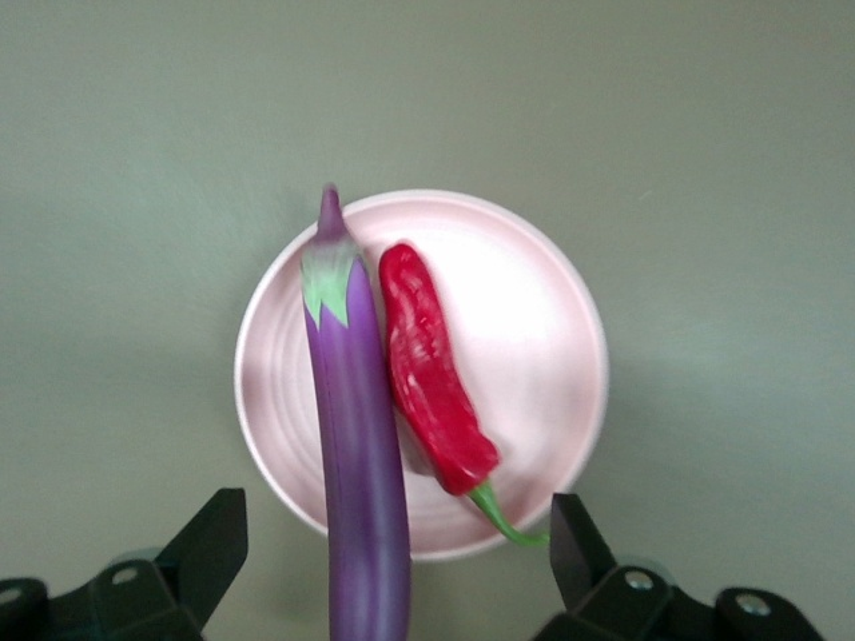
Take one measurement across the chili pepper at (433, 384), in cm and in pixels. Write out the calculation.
Real size ≈ 15.8 cm
Edges: (379, 262), (497, 528)
Apparent size = √((497 − 379)² + (528 − 262)²) = 291 px
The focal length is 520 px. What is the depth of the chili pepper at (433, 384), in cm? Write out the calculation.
Distance = focal length × real size / apparent size = 520 × 15.8 / 291 = 28.2 cm
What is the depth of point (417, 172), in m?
0.300
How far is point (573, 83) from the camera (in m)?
0.302
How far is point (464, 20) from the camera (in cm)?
29.7
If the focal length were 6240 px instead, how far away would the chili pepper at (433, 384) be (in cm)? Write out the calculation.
Distance = focal length × real size / apparent size = 6240 × 15.8 / 291 = 338.8 cm
